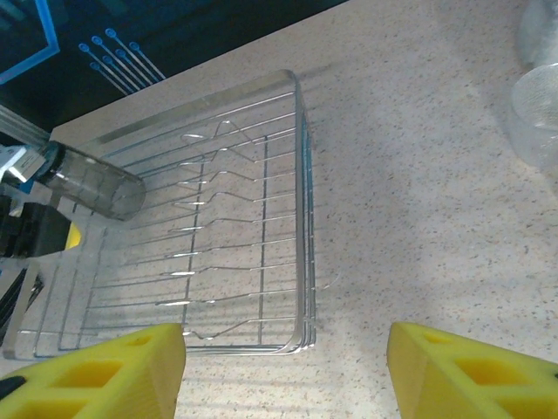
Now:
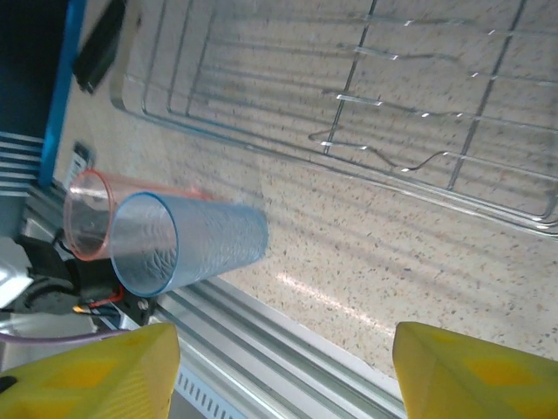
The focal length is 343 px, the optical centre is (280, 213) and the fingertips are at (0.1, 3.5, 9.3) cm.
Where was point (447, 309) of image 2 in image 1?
out of view
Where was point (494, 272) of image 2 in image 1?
[313, 397]
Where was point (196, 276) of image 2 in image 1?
out of view
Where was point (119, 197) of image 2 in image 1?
out of view
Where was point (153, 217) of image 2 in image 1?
out of view
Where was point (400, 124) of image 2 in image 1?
[229, 310]
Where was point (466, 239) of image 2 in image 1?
[290, 378]
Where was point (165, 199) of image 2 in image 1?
out of view
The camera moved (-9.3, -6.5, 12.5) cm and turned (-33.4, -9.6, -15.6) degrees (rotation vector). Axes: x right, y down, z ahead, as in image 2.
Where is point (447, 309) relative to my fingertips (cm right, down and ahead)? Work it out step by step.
Match in image 1: out of view, so can't triangulate
Estimated depth ≈ 28.0 cm
Right of the camera ≈ 13.8 cm
Down from the camera ≈ 8.0 cm
From the fingertips = (right, down, depth) − fingertips = (13.8, 8.0, 28.0) − (0.1, 3.5, 9.3) = (13.7, 4.5, 18.7) cm
Between the fingers? no
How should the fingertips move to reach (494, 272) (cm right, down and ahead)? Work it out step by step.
Match in image 1: (313, 397)
Lens distortion: small
With the camera's turn undone = (313, 397) rotated by (33.4, 9.6, 15.6) degrees = (345, 194)
Disparity in x = 345 − 494 = -149 px
Pixels from centre = 345 − 280 = 65 px
Depth = (focal length × move right − pixels from centre × move ahead) ÷ disparity = (343 × (-9.3) − 65 × 12.5) ÷ (-149) = (-3189.9 − 812.5) ÷ (-149) = -4002.4 ÷ (-149) = 26.9 cm
Right of the camera ≈ 17.1 cm
Down from the camera ≈ 4.7 cm
From the fingertips = (right, down, depth) − fingertips = (17.1, 4.7, 26.9) − (0.1, 3.5, 9.3) = (17.0, 1.2, 17.6) cm
Between the fingers? no
